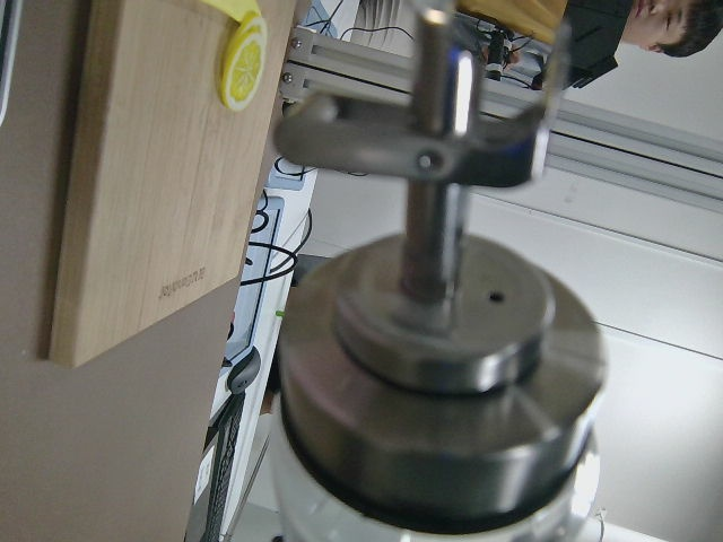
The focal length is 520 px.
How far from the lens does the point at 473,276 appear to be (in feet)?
0.530

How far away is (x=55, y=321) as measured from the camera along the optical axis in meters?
0.288

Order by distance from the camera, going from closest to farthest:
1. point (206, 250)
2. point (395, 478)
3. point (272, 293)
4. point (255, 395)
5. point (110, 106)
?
1. point (395, 478)
2. point (110, 106)
3. point (206, 250)
4. point (272, 293)
5. point (255, 395)

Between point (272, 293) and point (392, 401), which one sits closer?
point (392, 401)

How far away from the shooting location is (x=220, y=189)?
42.0 centimetres

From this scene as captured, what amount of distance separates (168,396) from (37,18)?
0.347 metres

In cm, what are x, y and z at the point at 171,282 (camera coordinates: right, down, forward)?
(-14.0, 1.0, 38.2)

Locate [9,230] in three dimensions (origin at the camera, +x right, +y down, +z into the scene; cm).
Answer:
(-16.3, -1.8, 24.1)

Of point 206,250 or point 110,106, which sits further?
point 206,250

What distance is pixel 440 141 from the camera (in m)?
0.127

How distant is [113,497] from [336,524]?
1.170 ft

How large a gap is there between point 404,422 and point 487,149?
0.072 meters

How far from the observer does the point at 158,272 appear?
35.9 centimetres

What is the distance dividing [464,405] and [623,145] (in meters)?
0.423

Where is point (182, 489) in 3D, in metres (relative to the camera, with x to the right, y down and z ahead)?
(-0.207, 0.253, 0.599)

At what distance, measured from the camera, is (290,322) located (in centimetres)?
16.1

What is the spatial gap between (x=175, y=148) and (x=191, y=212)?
0.062 m

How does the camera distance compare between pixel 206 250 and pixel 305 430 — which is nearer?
pixel 305 430

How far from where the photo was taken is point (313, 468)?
0.497ft

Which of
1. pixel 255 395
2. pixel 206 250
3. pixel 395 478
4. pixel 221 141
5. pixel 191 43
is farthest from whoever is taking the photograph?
pixel 255 395

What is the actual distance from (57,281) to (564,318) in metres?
0.258

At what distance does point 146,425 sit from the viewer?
1.486 feet

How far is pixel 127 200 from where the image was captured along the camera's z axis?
29.8cm
